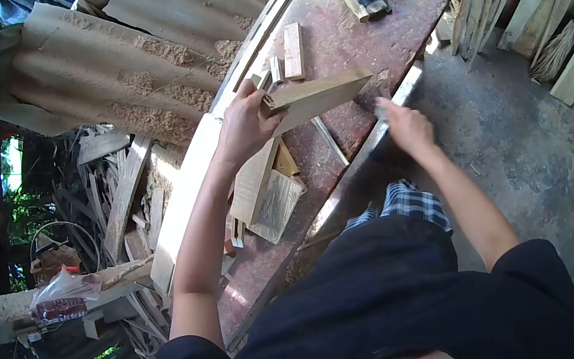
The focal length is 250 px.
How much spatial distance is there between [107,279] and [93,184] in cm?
210.0

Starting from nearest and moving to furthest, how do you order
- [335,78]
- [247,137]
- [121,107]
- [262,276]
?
1. [247,137]
2. [335,78]
3. [262,276]
4. [121,107]

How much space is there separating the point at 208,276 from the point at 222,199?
0.12m

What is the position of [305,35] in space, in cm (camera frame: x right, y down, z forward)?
(4.5, -43.8, 67.9)

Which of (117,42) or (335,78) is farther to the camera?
(117,42)

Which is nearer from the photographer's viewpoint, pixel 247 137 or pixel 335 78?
pixel 247 137

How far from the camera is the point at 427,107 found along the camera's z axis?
43.23 inches

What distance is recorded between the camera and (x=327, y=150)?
69.4 centimetres

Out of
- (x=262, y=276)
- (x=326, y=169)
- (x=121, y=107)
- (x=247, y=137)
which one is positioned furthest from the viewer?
(x=121, y=107)

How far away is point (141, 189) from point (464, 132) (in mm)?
2273

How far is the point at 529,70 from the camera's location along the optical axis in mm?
791

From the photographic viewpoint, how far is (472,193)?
1.027 feet

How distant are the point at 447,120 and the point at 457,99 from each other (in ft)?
0.43

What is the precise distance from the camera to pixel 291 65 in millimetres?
668

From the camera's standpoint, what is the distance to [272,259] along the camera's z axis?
79.7 cm

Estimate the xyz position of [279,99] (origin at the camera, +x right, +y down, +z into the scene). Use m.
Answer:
(-0.015, -0.127, 0.387)

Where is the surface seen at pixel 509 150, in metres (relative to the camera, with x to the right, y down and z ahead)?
(1.132, -0.130, 0.909)

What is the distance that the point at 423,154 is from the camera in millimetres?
384

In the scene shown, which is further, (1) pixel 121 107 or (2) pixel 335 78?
(1) pixel 121 107

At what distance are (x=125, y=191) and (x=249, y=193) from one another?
5.558 feet

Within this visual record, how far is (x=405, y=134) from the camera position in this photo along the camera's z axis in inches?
16.29

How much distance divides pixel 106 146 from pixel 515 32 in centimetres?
356.0

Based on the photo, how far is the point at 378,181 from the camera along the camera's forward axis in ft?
4.38
